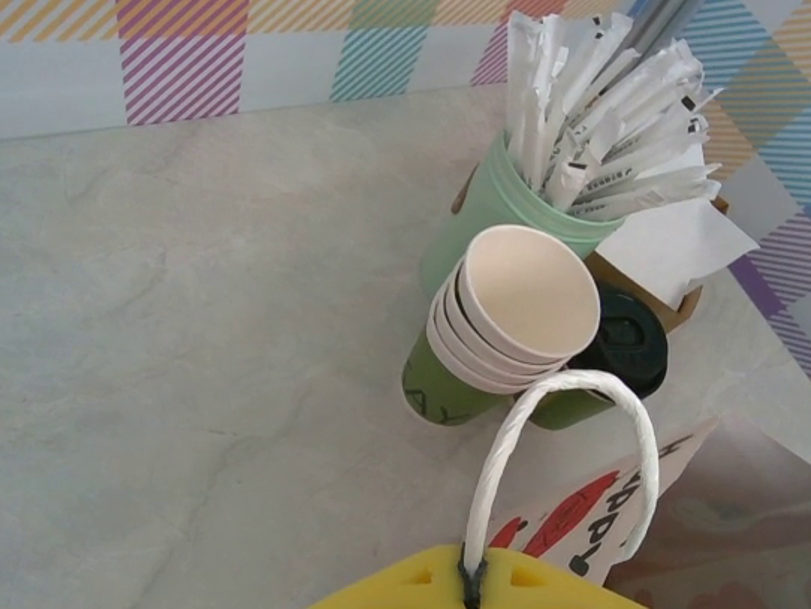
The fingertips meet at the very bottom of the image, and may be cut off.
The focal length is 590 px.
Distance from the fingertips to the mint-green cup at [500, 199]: 12.9 in.
